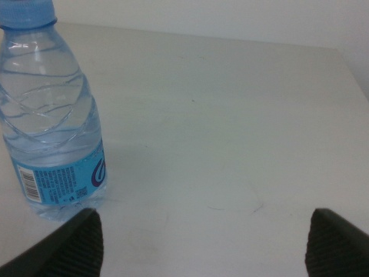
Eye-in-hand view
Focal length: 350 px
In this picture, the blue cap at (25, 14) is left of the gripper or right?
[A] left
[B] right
A
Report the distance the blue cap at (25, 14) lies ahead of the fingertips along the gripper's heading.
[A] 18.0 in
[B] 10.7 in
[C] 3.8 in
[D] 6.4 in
C
